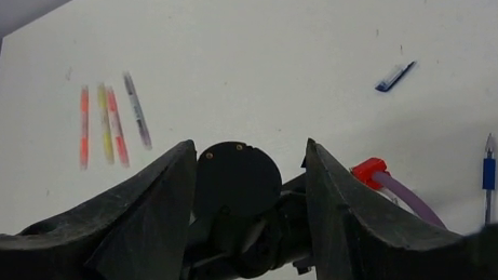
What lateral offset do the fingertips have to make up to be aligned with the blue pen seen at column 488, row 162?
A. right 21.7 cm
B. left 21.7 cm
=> A
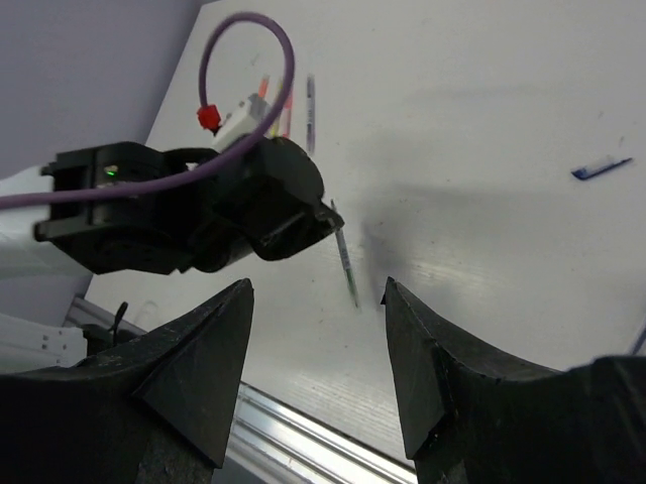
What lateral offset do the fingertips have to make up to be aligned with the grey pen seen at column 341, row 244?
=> Right 1.7 cm
